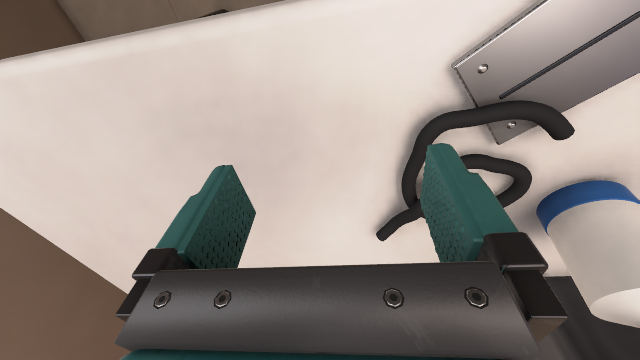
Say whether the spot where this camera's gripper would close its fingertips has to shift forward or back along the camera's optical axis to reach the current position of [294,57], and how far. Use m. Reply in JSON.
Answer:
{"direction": "forward", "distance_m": 0.057}

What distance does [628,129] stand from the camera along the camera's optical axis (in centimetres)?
20.8

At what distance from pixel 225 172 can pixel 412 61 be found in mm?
157

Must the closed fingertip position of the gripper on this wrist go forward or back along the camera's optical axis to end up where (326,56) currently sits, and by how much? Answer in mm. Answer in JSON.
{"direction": "forward", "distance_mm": 55}

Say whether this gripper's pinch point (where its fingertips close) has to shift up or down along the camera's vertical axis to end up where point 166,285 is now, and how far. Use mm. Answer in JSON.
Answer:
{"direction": "down", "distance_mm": 28}

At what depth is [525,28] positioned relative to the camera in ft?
0.524

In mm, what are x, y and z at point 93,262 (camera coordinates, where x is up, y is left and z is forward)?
(-143, 392, 426)

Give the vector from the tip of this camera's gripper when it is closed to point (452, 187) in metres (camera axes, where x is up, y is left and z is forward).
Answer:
(-0.001, -0.043, -0.042)

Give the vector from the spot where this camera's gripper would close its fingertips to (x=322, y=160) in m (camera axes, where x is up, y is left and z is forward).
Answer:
(0.022, 0.002, 0.119)

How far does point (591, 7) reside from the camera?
151 mm

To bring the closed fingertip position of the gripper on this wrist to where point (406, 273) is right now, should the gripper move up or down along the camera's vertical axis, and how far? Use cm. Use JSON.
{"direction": "down", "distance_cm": 2.1}

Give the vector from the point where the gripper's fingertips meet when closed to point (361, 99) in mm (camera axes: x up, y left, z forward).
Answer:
(69, -30, 75)

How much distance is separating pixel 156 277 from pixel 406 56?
0.198 meters

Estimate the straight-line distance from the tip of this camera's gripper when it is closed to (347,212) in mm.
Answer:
174

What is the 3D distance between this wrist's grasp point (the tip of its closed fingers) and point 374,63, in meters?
0.112

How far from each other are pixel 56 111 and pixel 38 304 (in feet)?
3.175

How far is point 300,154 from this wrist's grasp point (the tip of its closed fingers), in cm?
12.1

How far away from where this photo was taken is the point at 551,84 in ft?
0.594

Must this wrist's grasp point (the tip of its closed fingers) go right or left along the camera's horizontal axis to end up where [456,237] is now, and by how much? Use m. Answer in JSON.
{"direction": "right", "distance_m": 0.042}

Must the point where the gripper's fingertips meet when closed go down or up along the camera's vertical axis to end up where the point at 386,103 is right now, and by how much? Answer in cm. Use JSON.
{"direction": "up", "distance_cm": 6.6}
